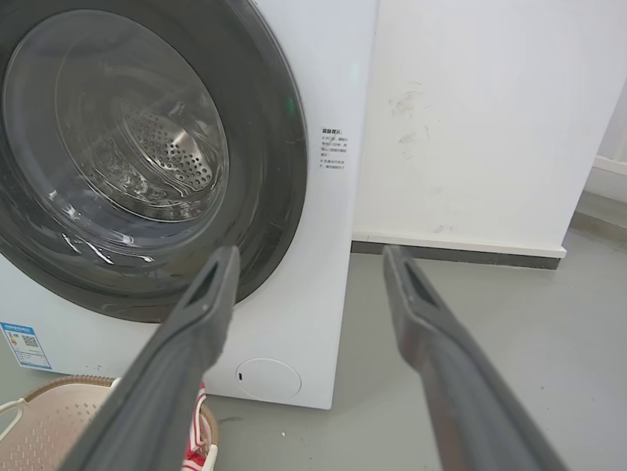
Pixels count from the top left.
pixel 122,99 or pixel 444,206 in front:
Pixel 122,99
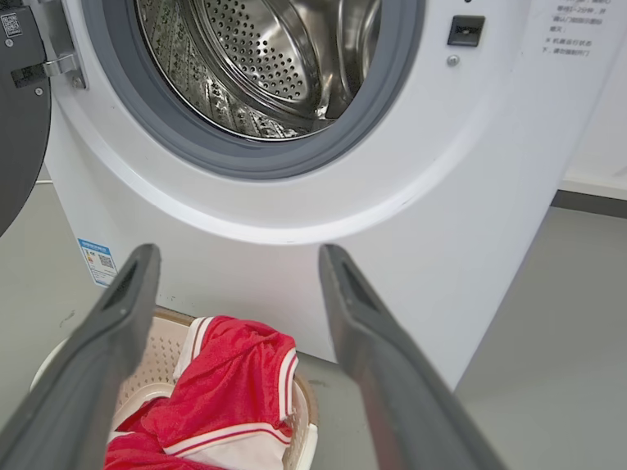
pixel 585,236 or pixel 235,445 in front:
Pixel 235,445
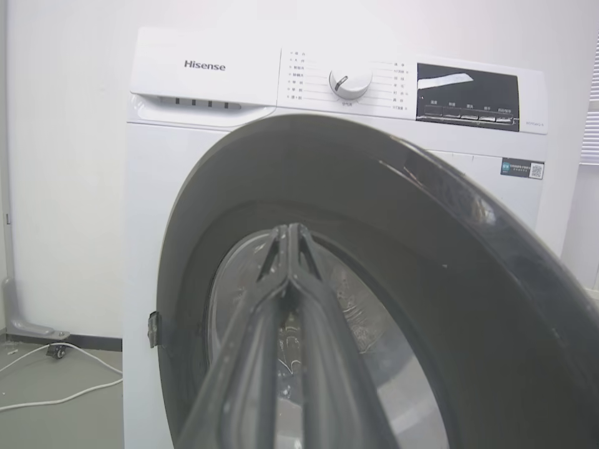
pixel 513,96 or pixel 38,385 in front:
Pixel 513,96
